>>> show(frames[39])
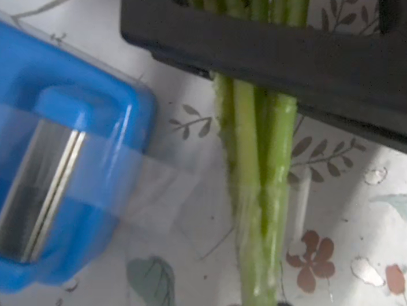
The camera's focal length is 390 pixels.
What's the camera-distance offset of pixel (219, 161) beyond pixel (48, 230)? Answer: 1.3 inches
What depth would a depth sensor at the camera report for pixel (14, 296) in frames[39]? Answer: 5.0 inches
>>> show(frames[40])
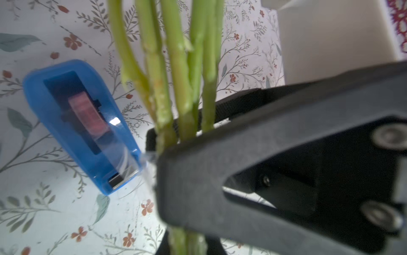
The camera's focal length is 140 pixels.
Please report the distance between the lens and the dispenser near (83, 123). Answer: 4.6 inches
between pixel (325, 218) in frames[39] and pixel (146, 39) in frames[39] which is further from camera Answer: pixel (325, 218) in frames[39]
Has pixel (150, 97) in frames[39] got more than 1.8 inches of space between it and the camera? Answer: yes
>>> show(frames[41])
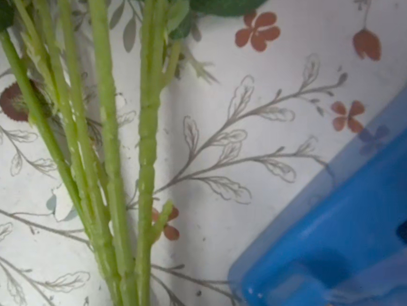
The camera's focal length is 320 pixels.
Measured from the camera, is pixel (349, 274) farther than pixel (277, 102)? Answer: no
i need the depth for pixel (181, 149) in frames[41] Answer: 4.9 inches
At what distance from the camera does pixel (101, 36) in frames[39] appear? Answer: 4.8 inches
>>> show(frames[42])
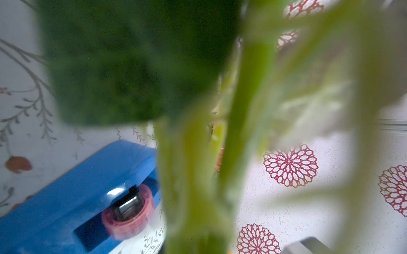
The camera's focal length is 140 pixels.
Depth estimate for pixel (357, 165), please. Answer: 21.2 inches
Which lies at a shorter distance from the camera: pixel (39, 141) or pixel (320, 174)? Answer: pixel (39, 141)
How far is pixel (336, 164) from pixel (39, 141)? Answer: 32.4 inches
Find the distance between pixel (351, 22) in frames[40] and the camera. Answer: 2.6 inches
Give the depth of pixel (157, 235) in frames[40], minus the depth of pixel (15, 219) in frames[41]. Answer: 2.3 inches
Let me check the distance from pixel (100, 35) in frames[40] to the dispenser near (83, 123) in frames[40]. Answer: 4.6 inches
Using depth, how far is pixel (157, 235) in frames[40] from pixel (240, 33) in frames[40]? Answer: 14.4 inches
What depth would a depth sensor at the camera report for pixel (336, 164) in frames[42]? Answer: 22.1 inches
